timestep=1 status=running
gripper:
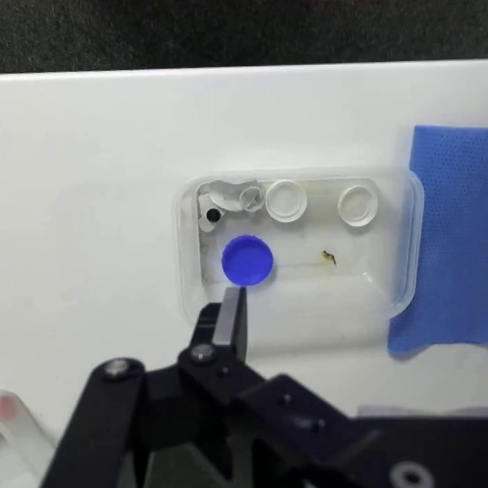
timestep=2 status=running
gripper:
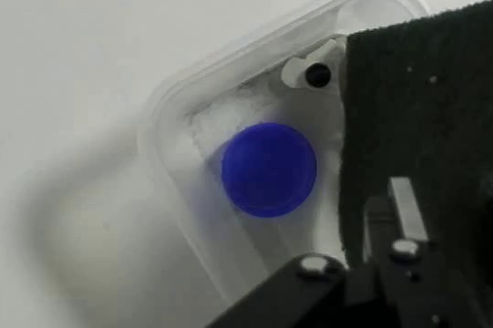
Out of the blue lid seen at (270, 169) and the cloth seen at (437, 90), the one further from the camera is the blue lid.
